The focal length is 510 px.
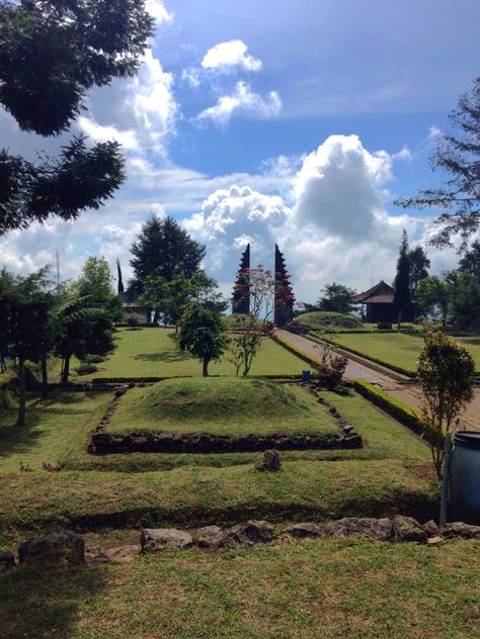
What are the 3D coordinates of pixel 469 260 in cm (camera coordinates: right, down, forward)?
(2541, -656, 5681)

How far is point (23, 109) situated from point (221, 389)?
872 cm

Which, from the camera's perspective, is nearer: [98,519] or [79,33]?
[98,519]

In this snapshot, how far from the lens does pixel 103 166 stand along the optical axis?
10094mm

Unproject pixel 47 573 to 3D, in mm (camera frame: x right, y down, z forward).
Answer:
(-2303, 3040, 6121)

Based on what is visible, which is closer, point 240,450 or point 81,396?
point 240,450

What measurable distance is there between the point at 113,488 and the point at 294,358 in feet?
75.5

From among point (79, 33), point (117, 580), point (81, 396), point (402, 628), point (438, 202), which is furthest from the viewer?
point (438, 202)

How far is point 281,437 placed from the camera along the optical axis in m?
12.8

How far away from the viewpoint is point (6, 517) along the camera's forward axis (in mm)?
8211

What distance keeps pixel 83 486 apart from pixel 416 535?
18.6ft

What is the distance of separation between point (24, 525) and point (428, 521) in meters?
6.63

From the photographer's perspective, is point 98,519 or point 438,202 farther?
point 438,202

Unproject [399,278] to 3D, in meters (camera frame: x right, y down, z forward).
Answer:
(17.30, -4.45, 55.62)

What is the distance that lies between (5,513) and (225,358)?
70.6 feet

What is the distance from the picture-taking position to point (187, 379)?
15.8 m

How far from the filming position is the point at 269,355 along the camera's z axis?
106ft

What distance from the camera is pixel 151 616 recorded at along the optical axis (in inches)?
203

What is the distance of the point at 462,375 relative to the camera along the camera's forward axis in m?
9.98

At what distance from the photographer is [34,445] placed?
1346 cm

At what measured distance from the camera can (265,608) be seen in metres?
5.27

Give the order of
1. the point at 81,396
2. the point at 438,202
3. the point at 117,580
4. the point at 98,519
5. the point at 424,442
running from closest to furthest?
the point at 117,580 < the point at 98,519 < the point at 424,442 < the point at 81,396 < the point at 438,202

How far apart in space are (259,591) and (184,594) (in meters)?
0.82
